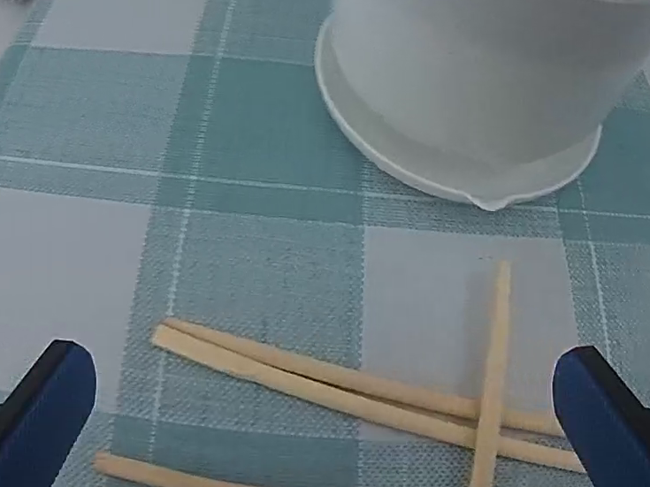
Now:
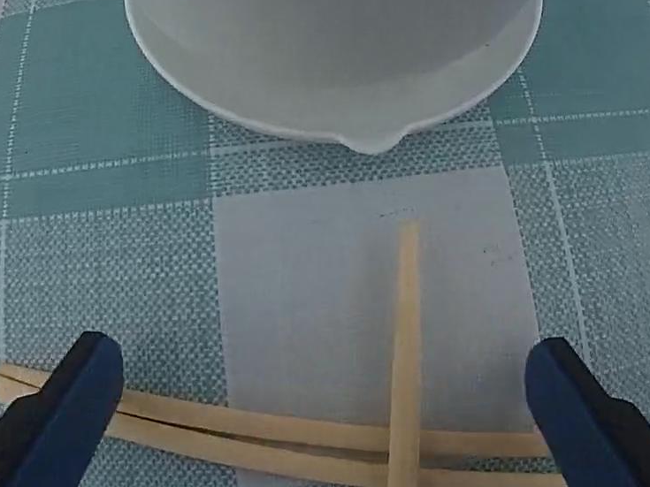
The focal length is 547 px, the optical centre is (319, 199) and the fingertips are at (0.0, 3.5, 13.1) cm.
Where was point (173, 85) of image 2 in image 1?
[349, 137]
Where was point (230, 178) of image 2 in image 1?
[377, 214]
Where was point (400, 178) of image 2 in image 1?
[493, 236]
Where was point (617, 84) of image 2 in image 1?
[643, 196]
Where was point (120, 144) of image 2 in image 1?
[293, 173]
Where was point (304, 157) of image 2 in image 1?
[431, 210]
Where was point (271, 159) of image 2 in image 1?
[407, 207]
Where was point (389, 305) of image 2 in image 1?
[486, 318]
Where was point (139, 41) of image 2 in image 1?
[327, 100]
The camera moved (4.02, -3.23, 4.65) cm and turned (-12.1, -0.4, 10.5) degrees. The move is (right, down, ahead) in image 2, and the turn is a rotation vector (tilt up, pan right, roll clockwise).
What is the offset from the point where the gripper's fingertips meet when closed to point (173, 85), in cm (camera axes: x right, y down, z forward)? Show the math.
Match in image 1: (349, 137)
Lens distortion: small
Without the rotation = (349, 137) rotated by (12.1, 0.4, -10.5) degrees = (331, 11)
Parallax in x = 331 - 173 = 158 px
Pixels from centre = 331 - 319 = 12 px
Depth = (focal length * move right - pixels from centre * move ahead) / parallax = (547 * 4.02 - 12 * 4.65) / 158 = (2198.94 - 55.8) / 158 = 2143.14 / 158 = 13.6 cm
Right of the camera = (x - centre x) * depth / focal length = (173 - 319) * 13.6 / 547 = -3.6 cm
Down from the camera = (y - centre y) * depth / focal length = (85 - 199) * 13.6 / 547 = -2.8 cm
From the fingertips = (right, down, depth) - fingertips = (-3.6, -2.8, 13.6) - (0.0, 3.5, 13.1) = (-3.6, -6.3, 0.5) cm
Between the fingers? no
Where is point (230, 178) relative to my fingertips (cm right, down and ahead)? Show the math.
Match in image 1: (377, 214)
Lens distortion: small
Without the rotation = (377, 214) rotated by (12.1, 0.4, -10.5) degrees = (373, 86)
Parallax in x = 373 - 230 = 143 px
Pixels from centre = 373 - 319 = 54 px
Depth = (focal length * move right - pixels from centre * move ahead) / parallax = (547 * 4.02 - 54 * 4.65) / 143 = (2198.94 - 251.1) / 143 = 1947.84 / 143 = 13.6 cm
Right of the camera = (x - centre x) * depth / focal length = (230 - 319) * 13.6 / 547 = -2.2 cm
Down from the camera = (y - centre y) * depth / focal length = (178 - 199) * 13.6 / 547 = -0.5 cm
From the fingertips = (right, down, depth) - fingertips = (-2.2, -0.5, 13.6) - (0.0, 3.5, 13.1) = (-2.2, -4.0, 0.5) cm
Between the fingers? no
